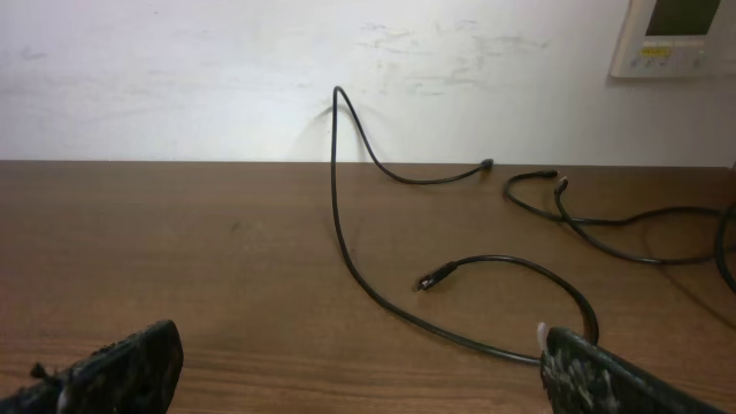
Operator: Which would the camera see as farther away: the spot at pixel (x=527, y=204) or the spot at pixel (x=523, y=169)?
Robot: That's the spot at pixel (x=523, y=169).
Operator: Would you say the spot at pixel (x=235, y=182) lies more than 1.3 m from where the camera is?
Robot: No.
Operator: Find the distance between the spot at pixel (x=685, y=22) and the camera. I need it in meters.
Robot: Roughly 0.492 m from the viewpoint.
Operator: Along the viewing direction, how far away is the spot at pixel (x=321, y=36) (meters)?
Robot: It's about 0.540 m away.
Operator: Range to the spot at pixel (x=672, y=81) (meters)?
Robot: Close to 0.542 m.
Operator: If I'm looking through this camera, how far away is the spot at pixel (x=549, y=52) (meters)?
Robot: About 0.533 m from the camera.
